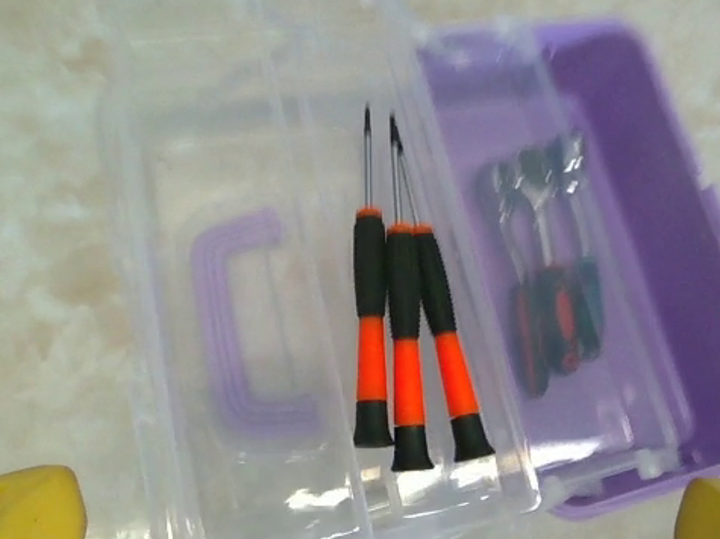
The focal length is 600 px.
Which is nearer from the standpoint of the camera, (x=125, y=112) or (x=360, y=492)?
(x=360, y=492)

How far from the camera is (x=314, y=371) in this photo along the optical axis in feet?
1.106

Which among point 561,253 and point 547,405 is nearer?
point 547,405

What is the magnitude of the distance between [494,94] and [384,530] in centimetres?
28.1

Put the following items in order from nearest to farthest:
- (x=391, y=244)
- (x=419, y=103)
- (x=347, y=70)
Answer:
(x=391, y=244)
(x=419, y=103)
(x=347, y=70)

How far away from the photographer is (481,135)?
400mm

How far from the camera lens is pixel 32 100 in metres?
0.363

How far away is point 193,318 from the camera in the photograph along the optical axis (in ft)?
1.101

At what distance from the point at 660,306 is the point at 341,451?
223 millimetres

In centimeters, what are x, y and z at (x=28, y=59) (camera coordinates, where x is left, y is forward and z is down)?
(20.3, 37.0, -12.8)

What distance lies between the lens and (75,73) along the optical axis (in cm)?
37.2

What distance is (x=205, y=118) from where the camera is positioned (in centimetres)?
37.6

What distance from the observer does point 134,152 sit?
1.188 ft

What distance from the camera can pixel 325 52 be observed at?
0.407 metres

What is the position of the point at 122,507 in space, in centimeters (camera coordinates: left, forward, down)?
(12.1, 30.2, 12.2)

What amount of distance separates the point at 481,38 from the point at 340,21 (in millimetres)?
124

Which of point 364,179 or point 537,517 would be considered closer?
point 537,517

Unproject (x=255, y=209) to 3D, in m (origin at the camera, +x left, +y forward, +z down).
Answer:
(0.063, 0.362, -0.036)

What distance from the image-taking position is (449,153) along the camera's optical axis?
39.4 cm

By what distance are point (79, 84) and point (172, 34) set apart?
0.219 feet

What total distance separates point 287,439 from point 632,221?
0.262 m

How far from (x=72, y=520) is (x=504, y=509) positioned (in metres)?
0.288

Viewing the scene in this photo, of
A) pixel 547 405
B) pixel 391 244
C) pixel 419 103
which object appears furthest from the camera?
pixel 547 405
